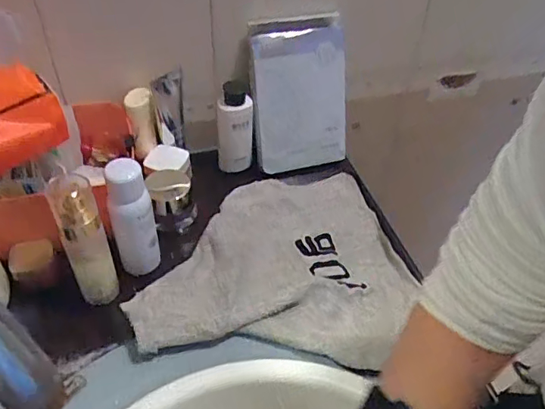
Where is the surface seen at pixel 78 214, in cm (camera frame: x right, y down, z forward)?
(-17.8, 0.9, 45.5)

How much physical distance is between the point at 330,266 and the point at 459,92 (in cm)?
42.8

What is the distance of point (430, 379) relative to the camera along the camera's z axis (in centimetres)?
37.1

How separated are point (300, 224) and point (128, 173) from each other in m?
0.23

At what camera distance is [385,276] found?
573mm

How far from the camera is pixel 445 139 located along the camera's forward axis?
2.805 ft

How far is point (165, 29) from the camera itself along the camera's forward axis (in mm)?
613

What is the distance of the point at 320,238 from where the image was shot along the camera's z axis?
616mm

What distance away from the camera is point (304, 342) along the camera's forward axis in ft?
1.60

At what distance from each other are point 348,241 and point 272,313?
162 mm

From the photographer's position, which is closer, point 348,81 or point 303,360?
point 303,360

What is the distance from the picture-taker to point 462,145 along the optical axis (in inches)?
34.14

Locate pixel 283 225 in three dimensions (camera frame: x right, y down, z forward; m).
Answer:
(0.014, 0.026, 0.619)

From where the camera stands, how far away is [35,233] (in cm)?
54.9

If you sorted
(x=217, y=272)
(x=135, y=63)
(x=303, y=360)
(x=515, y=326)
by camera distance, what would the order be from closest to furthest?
(x=515, y=326)
(x=303, y=360)
(x=217, y=272)
(x=135, y=63)

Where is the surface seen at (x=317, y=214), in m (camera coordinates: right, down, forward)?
(0.058, 0.013, 0.642)

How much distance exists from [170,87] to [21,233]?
10.49 inches

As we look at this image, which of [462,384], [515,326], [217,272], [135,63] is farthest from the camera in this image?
[135,63]

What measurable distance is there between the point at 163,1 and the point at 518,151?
1.349 feet

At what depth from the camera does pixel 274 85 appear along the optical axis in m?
0.64

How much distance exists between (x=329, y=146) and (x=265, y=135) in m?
0.10

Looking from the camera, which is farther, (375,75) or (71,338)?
(375,75)

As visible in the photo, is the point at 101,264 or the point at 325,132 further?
the point at 325,132
